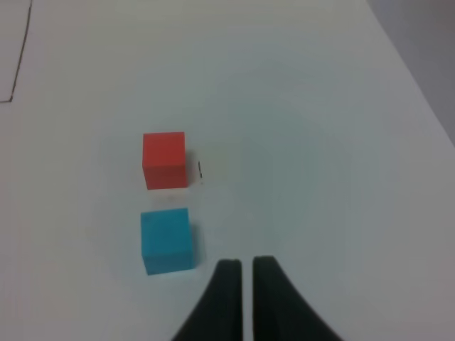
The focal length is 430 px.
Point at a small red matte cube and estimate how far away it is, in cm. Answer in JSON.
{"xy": [163, 153], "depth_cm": 39.6}
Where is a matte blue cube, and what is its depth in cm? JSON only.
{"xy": [166, 241], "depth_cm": 34.6}
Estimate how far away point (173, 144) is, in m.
0.402
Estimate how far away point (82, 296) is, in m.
0.352
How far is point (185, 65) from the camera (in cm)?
53.5
